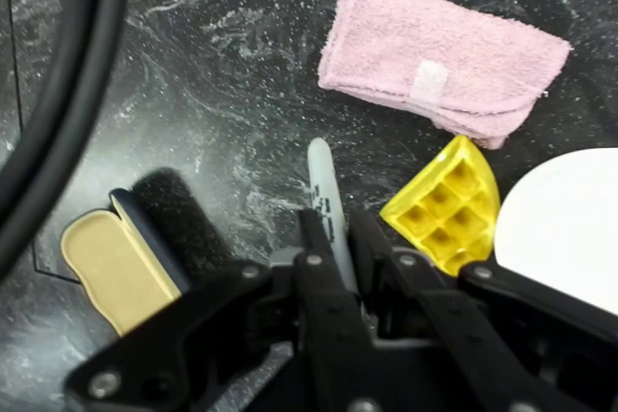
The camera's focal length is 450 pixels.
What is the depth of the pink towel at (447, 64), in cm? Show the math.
Physical size: about 14.1 cm
Edges: (333, 23), (538, 97)
Size in the image = sqrt((538 - 333)^2 + (97 - 23)^2) = 218 px
Distance = focal length * physical size / size in the image = 450 * 14.1 / 218 = 29.1 cm
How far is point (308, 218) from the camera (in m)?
0.158
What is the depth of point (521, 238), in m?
0.306
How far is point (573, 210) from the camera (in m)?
0.296
